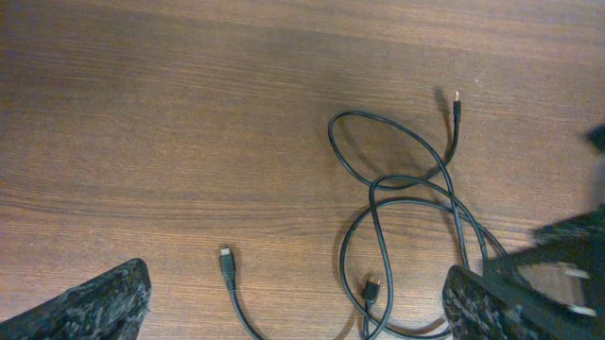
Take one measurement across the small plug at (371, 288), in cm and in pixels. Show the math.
Real span ≈ 2.7 cm
Edge pixels: (367, 302), (375, 279)
Apparent span = sqrt((375 - 367)^2 + (302 - 279)^2) = 24 px
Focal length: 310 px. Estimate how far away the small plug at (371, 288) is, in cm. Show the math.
Depth = focal length * real span / apparent span = 310 * 2.7 / 24 = 34.9 cm
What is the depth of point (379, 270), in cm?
35.7
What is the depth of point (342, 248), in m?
0.355
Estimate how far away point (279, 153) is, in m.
0.378
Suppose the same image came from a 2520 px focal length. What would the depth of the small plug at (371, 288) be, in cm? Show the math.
Depth = focal length * real span / apparent span = 2520 * 2.7 / 24 = 283.5 cm
